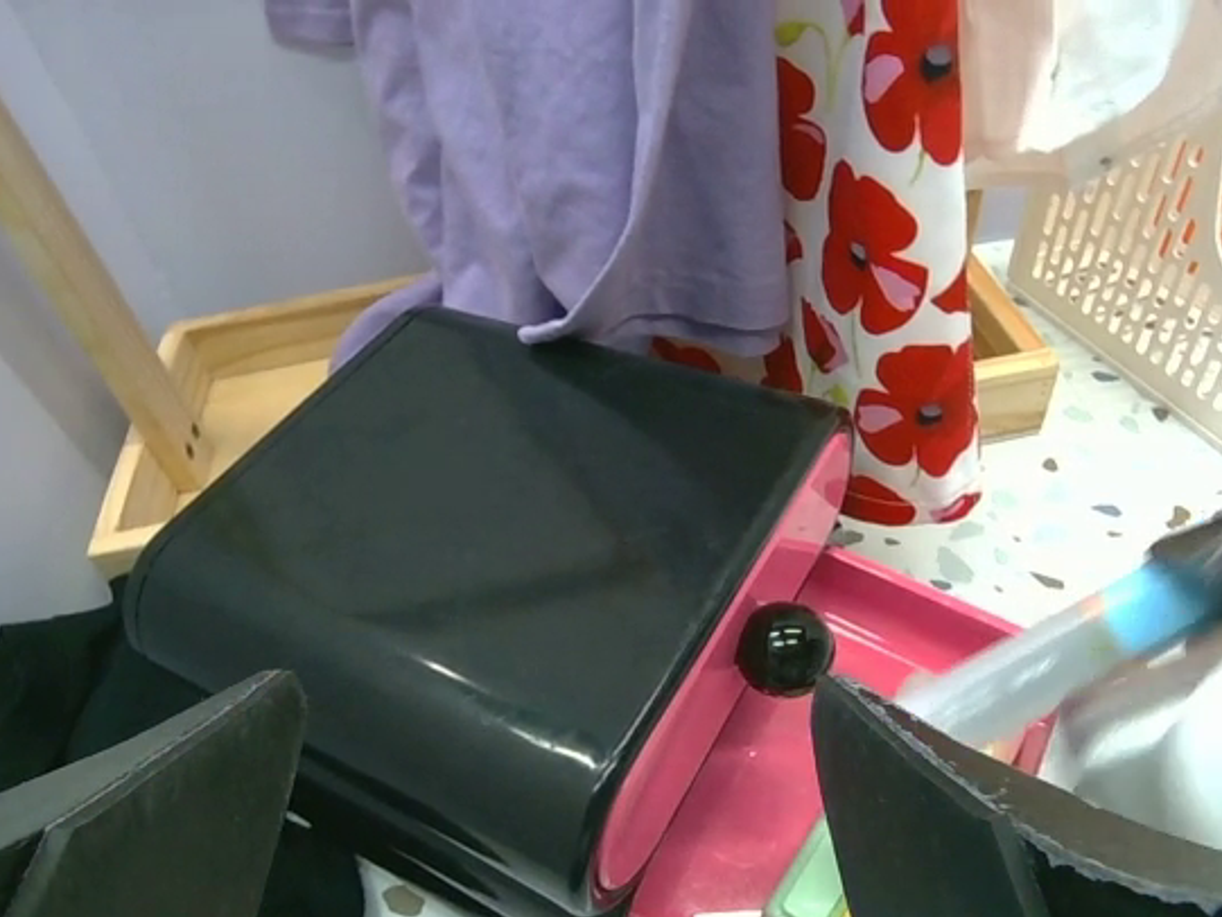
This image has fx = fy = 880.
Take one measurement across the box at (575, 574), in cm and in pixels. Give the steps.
True size ≈ 19.8 cm
Edges: (487, 910), (630, 366)
Size in the image = √((630 - 487)² + (910 - 366)²) = 562 px
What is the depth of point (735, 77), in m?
0.313
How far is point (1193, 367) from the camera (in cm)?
49.9
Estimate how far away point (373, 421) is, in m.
0.329
